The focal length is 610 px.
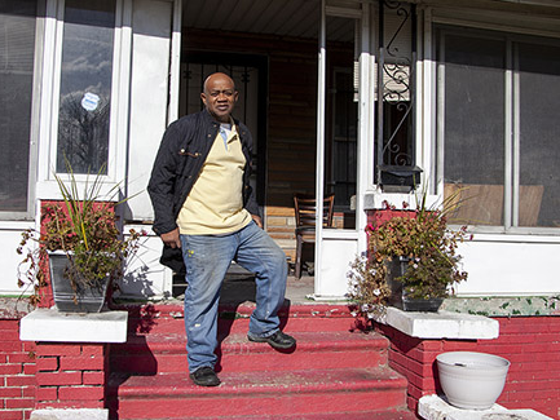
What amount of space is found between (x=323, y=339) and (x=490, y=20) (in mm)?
3394

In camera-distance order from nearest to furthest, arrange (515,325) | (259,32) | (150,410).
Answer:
(150,410), (515,325), (259,32)

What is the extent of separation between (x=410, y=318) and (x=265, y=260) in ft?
3.45

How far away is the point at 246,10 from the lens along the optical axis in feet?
21.3

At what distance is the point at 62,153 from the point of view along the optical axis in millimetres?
4650

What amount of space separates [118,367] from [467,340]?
2362mm

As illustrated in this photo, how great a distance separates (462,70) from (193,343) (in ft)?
11.7

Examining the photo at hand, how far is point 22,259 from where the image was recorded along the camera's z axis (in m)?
4.53

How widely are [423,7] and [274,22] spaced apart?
6.52 ft

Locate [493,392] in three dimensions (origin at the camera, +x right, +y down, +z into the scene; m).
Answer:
(1.27, 1.09, 3.67)

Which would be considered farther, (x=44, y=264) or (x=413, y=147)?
(x=413, y=147)

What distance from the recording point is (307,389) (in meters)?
4.03

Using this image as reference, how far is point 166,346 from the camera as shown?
13.7ft

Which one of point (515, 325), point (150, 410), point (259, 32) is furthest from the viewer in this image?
point (259, 32)

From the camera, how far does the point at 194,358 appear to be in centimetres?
394

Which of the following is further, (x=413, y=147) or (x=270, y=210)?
(x=270, y=210)

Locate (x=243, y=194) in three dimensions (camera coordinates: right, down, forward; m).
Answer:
(-0.26, -0.11, 4.33)

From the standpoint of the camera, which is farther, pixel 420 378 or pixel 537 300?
pixel 537 300

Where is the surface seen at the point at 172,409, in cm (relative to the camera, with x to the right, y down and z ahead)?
(-67, 124, 380)

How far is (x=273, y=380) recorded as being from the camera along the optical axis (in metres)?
4.09

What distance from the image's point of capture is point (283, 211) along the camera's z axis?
7599 millimetres

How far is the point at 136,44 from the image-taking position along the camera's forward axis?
4.87 meters

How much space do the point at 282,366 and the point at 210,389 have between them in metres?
0.64
